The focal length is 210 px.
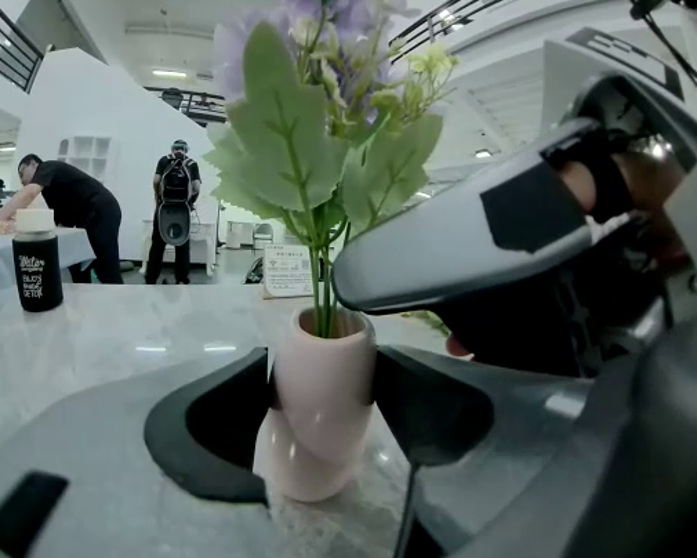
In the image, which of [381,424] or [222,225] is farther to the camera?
[222,225]

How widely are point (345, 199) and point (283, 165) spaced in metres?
0.03

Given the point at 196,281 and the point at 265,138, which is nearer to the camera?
the point at 265,138

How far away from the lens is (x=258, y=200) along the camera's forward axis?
8.0 centimetres

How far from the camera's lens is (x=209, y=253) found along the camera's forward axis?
2.51 m

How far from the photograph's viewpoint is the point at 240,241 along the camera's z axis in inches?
193.19

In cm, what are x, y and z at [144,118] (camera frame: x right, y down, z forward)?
(-291.3, -222.4, 158.1)

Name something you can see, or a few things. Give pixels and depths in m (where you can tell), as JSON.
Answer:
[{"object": "card", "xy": [286, 268], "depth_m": 0.442}, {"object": "vase", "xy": [322, 430], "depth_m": 0.083}, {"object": "black jar", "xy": [36, 271]}]

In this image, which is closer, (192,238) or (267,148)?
(267,148)

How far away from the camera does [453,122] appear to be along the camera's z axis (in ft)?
7.78

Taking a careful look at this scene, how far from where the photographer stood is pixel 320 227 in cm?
8.9

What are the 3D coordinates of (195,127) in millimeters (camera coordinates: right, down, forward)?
(-2347, -2290, 2174)

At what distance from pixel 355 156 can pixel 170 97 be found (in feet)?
19.61

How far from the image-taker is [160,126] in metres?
1.80

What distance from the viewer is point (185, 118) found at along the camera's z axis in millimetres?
2015

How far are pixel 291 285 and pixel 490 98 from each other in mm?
3067

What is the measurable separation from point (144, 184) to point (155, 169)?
10.93 inches

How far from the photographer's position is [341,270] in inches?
2.95
